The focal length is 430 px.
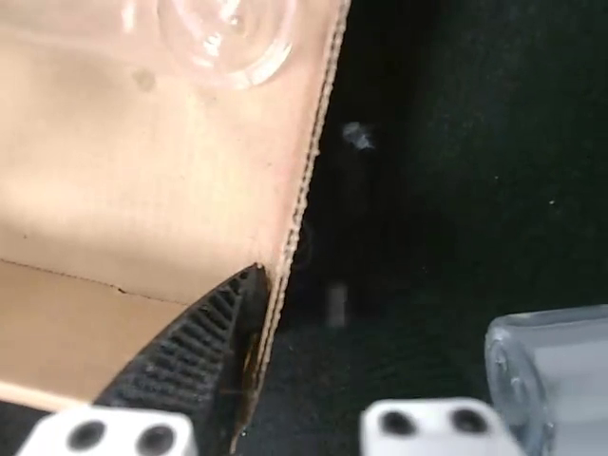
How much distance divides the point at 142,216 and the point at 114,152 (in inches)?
0.88

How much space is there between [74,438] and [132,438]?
0.010 meters

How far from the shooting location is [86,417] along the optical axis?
0.076 metres

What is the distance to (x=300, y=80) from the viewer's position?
12.8cm

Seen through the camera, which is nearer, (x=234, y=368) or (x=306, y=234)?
(x=234, y=368)

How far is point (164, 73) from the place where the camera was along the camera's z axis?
13.3 cm

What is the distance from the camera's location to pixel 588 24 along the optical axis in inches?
4.70

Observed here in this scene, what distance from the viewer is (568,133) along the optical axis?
125 mm

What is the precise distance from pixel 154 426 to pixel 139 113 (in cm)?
9.5

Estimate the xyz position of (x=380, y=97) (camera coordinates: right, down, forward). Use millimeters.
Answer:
(24, -37, 127)

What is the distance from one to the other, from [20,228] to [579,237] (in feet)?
0.592

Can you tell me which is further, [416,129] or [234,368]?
[416,129]

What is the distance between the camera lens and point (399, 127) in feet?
0.420

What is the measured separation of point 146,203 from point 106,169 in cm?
1.8

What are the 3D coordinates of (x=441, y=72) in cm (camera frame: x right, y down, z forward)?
(4.1, -4.3, 12.4)

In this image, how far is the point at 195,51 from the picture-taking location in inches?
5.12

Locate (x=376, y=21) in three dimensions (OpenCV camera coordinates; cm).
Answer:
(2.2, -5.7, 12.2)

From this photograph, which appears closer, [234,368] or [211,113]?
[234,368]

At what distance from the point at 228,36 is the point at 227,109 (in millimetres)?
21

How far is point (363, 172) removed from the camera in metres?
0.132

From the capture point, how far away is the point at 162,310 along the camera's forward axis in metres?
0.142
